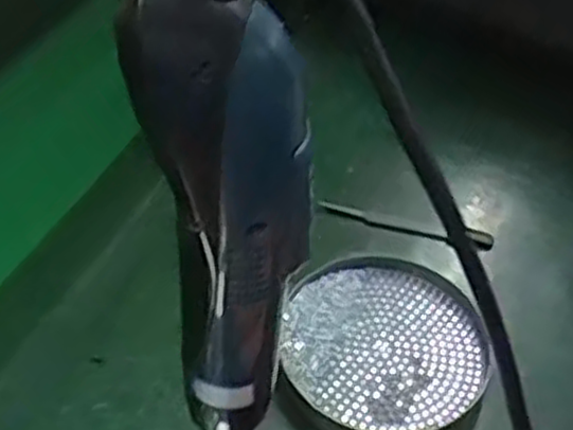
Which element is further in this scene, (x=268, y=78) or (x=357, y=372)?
(x=357, y=372)

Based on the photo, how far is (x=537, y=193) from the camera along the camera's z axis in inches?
21.88

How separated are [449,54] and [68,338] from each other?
381mm

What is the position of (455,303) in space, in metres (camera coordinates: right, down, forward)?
(0.096, 0.050, 0.472)

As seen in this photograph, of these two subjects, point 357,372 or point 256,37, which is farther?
point 357,372

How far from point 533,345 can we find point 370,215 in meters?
0.131

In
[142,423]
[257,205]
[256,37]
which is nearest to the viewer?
[256,37]

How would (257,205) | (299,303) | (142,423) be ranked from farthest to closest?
(299,303), (142,423), (257,205)

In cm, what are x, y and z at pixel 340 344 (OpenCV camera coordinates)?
(2.9, 7.0, 45.2)

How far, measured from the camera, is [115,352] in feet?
1.462

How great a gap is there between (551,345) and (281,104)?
36.9cm

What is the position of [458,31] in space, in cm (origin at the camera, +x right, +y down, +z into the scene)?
(13.2, -14.2, 63.8)

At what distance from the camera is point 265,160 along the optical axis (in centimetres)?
20.9

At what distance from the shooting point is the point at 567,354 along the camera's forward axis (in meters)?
0.512

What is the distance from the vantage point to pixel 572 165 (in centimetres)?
58.9

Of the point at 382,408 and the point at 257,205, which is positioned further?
the point at 382,408

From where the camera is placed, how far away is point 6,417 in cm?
42.7

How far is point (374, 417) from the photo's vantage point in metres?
0.425

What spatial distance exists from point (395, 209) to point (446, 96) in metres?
0.191

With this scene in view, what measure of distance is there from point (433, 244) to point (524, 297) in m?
0.063

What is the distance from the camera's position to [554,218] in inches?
21.55

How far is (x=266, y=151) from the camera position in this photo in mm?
208

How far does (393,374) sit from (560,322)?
0.405 feet
